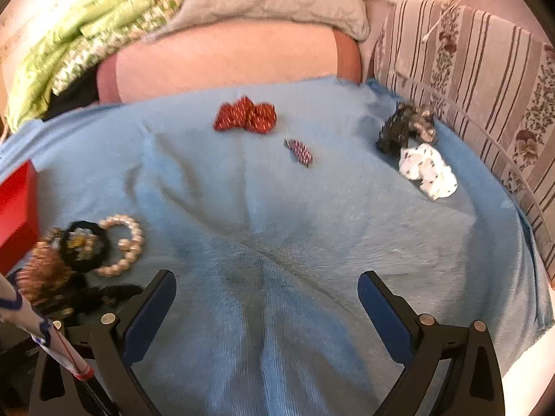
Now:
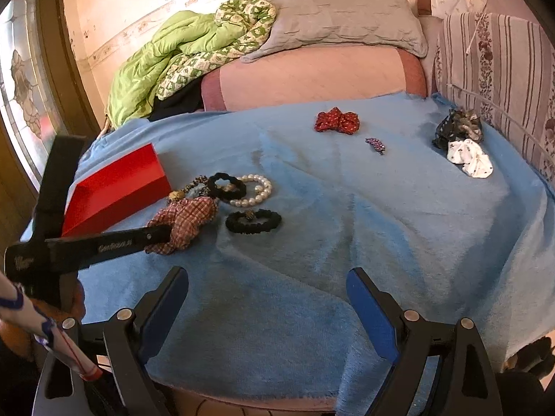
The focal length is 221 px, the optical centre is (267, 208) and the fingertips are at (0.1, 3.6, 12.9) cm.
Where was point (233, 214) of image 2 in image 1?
[93, 290]
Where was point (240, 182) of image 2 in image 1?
[102, 231]
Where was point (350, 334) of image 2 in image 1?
out of view
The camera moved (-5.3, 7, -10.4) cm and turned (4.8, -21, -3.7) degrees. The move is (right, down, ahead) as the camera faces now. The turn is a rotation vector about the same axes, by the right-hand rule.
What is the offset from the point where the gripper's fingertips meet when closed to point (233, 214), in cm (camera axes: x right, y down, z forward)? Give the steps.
Same point in image 1: (93, 290)
Lens distortion: too large to triangulate
Estimated depth ≈ 26.2 cm
Right of the camera = (x − centre x) × depth ÷ focal length = (233 − 267) × 26.2 ÷ 221 = -4.0 cm
Down from the camera = (y − centre y) × depth ÷ focal length = (214 − 208) × 26.2 ÷ 221 = 0.7 cm
From the fingertips = (right, down, depth) − fingertips = (-4.0, 0.7, 26.2) − (0.1, 3.6, 12.9) = (-4.1, -2.9, 13.3) cm
Between the fingers? no
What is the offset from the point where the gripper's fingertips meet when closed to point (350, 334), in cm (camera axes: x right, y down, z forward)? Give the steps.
Same point in image 1: out of view, so can't triangulate
Estimated depth ≈ 14.1 cm
Right of the camera ≈ 6.4 cm
Down from the camera ≈ 9.8 cm
From the fingertips = (right, down, depth) − fingertips = (6.4, 9.8, 14.1) − (0.1, 3.6, 12.9) = (6.3, 6.2, 1.2) cm
Between the fingers? no
